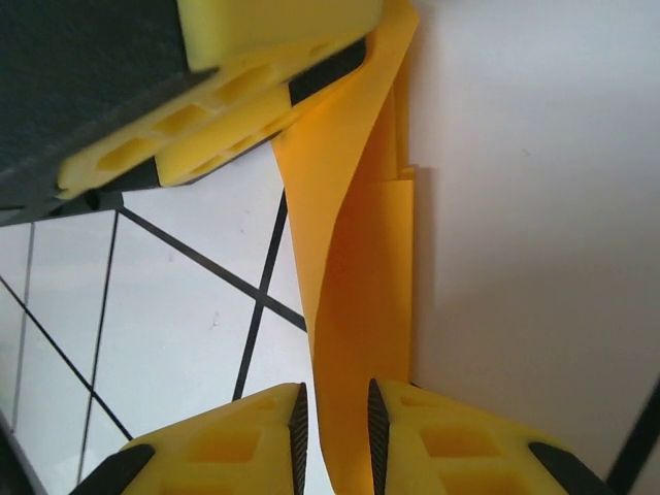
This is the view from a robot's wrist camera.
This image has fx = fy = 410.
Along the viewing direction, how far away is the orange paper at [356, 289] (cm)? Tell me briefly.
The orange paper at [356, 289] sits 10.4 centimetres from the camera.
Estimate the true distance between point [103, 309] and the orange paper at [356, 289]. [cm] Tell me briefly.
The estimated distance from the orange paper at [356, 289] to point [103, 309] is 15.6 centimetres.
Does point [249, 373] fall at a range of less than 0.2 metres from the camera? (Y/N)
Y
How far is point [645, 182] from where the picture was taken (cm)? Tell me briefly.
Looking through the camera, point [645, 182] is about 7.3 centimetres away.
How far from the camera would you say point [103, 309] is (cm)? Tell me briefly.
In camera coordinates, point [103, 309] has a depth of 20.2 centimetres.
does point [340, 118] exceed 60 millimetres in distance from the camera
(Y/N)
Y
